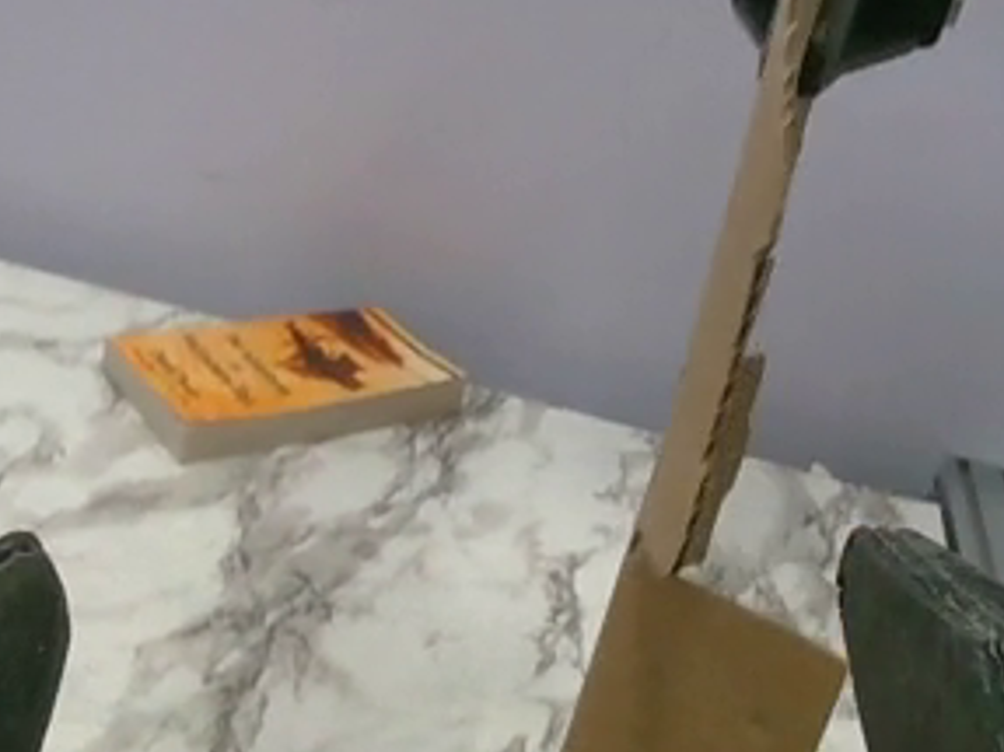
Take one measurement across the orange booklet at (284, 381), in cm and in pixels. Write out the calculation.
True span: about 18.5 cm
Opposite edges: (131, 400), (447, 361)
Span in pixels = sqrt((447 - 131)^2 + (400 - 361)^2) = 318 px
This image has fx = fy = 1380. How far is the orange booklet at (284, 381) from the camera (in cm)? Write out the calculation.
Depth = focal length * true span / span in pixels = 1380 * 18.5 / 318 = 80.3 cm
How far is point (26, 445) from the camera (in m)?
0.691
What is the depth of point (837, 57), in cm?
34.2
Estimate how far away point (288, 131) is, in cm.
84.5
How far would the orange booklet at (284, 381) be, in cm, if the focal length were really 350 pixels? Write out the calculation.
Depth = focal length * true span / span in pixels = 350 * 18.5 / 318 = 20.4 cm
